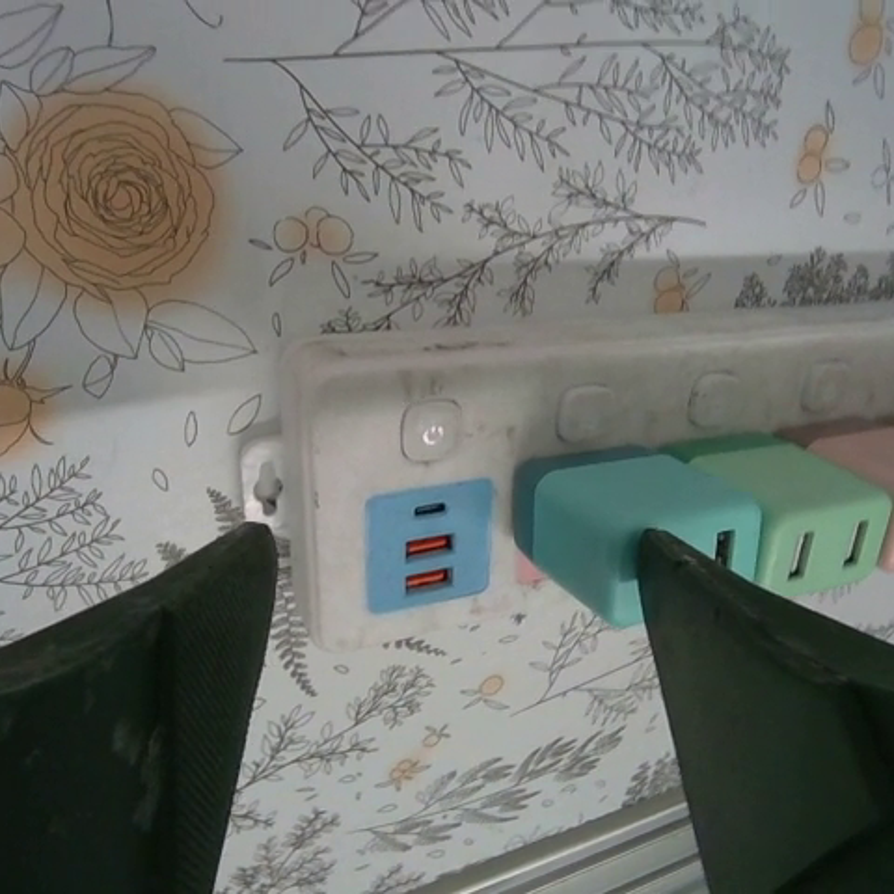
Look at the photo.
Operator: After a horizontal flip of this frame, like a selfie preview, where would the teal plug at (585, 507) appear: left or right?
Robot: left
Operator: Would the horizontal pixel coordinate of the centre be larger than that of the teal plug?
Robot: no
